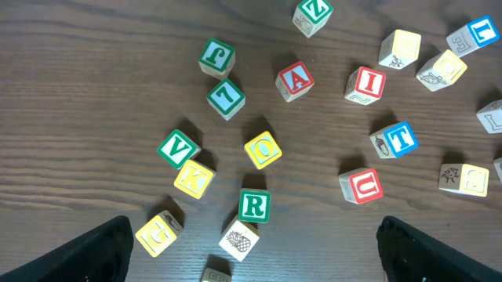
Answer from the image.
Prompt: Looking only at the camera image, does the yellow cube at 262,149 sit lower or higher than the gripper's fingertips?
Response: higher

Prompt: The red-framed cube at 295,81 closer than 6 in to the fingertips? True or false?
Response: false

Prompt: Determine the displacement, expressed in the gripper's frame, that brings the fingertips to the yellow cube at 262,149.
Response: right 0.4 in, down 1.9 in, forward 6.2 in

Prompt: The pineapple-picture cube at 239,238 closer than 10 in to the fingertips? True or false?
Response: true

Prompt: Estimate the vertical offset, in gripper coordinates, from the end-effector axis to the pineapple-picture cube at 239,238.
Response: down 4.8 in

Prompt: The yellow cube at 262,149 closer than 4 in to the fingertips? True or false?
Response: false

